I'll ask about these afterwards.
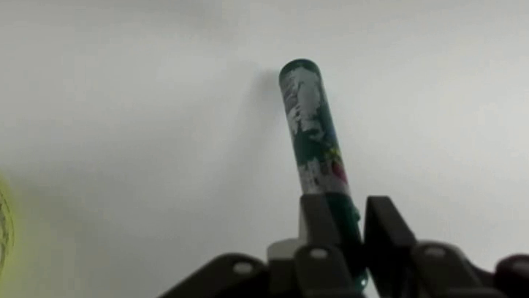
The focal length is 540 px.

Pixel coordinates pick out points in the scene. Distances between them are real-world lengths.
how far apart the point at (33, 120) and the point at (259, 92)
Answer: Looks like 0.106m.
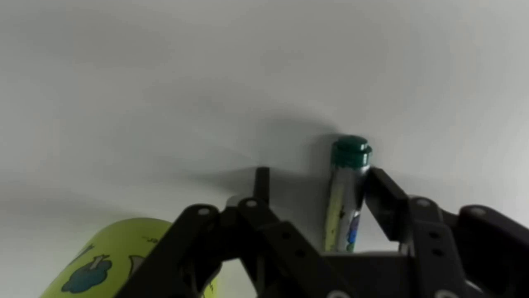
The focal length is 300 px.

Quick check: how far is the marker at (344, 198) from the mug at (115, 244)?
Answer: It's about 0.119m.
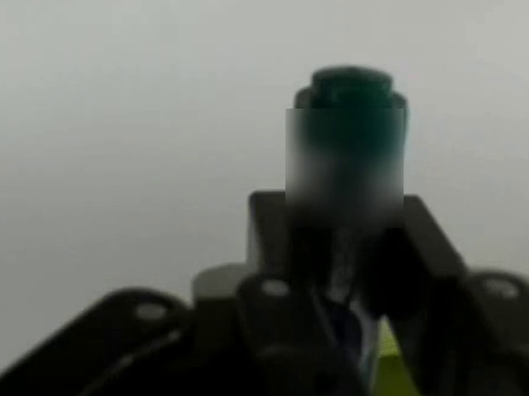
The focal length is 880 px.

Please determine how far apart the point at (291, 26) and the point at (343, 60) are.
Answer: Estimated: 0.027m.
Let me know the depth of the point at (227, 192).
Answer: Somewhere near 0.387m.
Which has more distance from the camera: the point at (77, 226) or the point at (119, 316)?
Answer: The point at (77, 226) is the farther one.
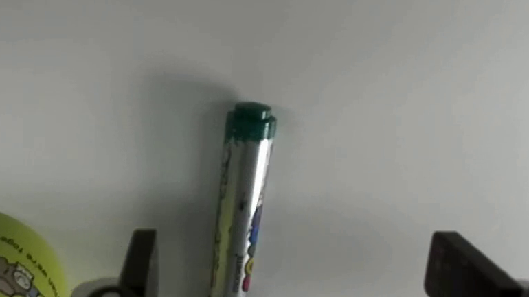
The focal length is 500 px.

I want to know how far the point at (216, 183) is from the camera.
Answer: Maybe 0.215m.
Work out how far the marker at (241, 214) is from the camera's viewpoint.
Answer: It's about 0.206m away.
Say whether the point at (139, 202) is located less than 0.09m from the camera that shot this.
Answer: No
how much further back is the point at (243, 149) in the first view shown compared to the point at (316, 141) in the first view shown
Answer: 0.066m, approximately.
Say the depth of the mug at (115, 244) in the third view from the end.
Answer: Close to 0.151m.
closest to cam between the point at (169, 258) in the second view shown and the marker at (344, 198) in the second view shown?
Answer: Pretty sure it's the point at (169, 258) in the second view shown.
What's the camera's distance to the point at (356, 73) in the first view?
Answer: Looks like 0.281m.
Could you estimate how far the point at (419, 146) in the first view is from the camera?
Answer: 0.296m from the camera.
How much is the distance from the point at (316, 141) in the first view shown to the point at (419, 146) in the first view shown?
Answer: Best guess: 0.116m.
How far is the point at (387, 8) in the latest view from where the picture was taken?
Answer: It's roughly 0.207m from the lens.
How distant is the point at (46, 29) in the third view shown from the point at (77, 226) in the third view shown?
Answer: They're about 0.087m apart.
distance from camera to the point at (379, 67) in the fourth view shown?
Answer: It's roughly 0.213m from the lens.
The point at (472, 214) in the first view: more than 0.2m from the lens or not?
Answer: Yes
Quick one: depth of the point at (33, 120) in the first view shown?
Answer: Somewhere near 0.236m.
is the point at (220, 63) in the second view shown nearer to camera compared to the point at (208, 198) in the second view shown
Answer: Yes
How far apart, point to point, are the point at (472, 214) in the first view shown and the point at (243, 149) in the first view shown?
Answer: Approximately 0.142m.
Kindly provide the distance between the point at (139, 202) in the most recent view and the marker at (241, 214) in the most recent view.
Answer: Estimated: 0.045m.
